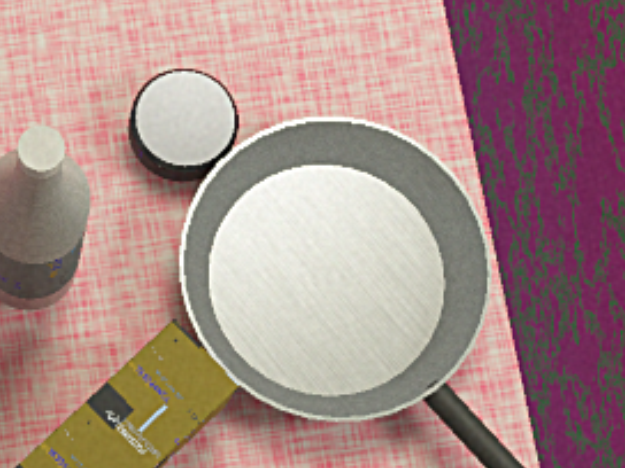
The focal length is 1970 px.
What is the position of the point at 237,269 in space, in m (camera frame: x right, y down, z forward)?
(-0.058, 0.028, 1.541)

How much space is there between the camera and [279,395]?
58.90 inches

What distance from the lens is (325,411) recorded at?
4.890 ft

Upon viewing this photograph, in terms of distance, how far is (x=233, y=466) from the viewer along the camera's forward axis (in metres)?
1.505

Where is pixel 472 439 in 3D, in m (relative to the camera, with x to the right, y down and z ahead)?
(0.119, 0.154, 1.488)

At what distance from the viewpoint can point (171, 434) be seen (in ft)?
4.613

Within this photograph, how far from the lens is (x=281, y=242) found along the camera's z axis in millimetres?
1553

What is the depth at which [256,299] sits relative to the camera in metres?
1.537

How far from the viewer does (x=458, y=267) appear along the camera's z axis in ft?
5.105

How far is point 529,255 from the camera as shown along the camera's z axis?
7.324ft

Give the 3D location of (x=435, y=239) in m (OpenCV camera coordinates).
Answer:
(0.096, 0.005, 1.573)

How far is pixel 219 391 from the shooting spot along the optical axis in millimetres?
1420
